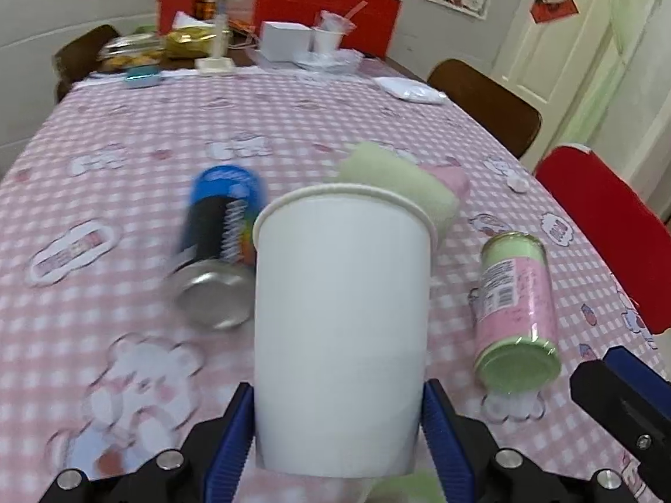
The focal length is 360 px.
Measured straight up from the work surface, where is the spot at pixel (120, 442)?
0 mm
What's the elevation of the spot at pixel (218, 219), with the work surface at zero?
63 mm
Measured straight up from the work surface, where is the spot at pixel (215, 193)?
63 mm
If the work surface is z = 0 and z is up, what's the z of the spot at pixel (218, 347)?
0 mm
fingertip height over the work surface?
94 mm
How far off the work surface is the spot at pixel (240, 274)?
57 mm
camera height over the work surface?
214 mm
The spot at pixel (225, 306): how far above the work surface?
32 mm
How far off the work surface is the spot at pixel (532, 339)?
65 mm
